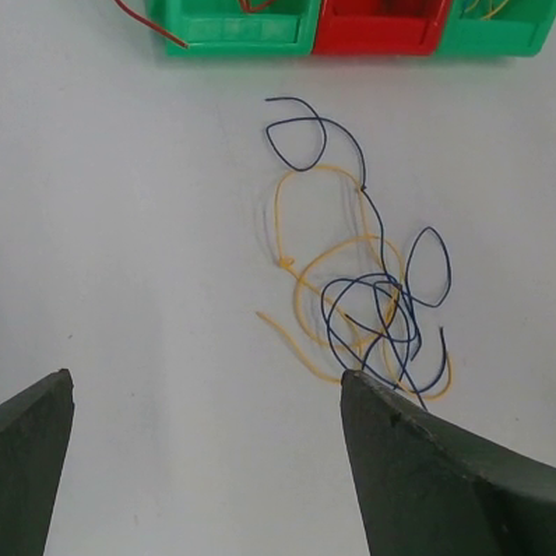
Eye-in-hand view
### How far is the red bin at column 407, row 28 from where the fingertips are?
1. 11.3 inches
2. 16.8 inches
2. 16.8 inches

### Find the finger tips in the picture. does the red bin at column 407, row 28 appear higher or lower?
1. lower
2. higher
2. higher

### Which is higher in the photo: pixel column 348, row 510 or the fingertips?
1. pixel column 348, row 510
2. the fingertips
2. the fingertips

